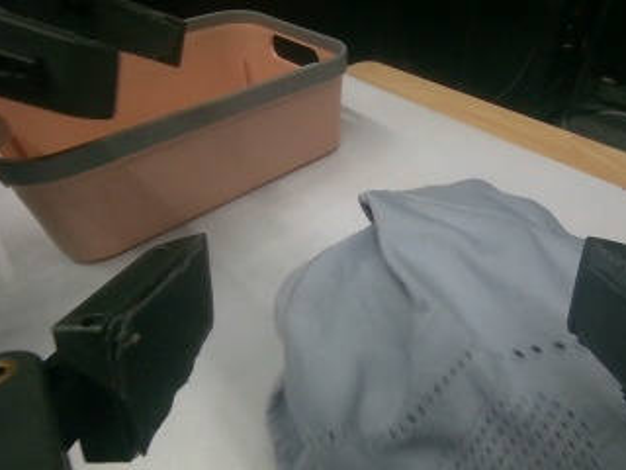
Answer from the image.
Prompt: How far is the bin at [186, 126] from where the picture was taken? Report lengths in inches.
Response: Depth: 11 inches.

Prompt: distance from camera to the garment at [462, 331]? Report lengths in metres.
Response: Estimated at 0.13 metres.

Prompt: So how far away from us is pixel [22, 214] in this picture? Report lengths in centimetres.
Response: About 36 centimetres from the camera.

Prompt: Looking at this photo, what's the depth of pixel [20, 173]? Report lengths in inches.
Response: Maybe 10 inches.

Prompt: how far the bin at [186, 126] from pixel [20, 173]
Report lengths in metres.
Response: About 0.09 metres, straight-line.

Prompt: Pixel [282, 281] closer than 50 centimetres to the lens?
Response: yes

